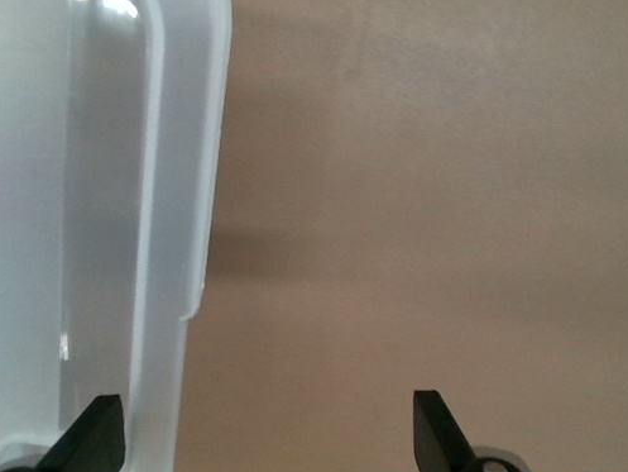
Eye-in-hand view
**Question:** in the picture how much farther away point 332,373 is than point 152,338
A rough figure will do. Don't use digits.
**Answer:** Nineteen centimetres

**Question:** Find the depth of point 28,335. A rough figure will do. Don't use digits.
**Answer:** Twenty-six centimetres

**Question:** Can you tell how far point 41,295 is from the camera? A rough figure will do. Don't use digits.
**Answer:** Twenty-six centimetres

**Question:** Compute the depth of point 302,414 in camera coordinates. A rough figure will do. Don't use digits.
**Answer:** Thirty-six centimetres

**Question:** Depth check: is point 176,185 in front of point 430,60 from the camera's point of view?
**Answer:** Yes

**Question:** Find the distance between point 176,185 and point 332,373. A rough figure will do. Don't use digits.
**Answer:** Twenty-three centimetres

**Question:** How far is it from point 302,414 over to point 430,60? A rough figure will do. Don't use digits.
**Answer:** Twenty-six centimetres

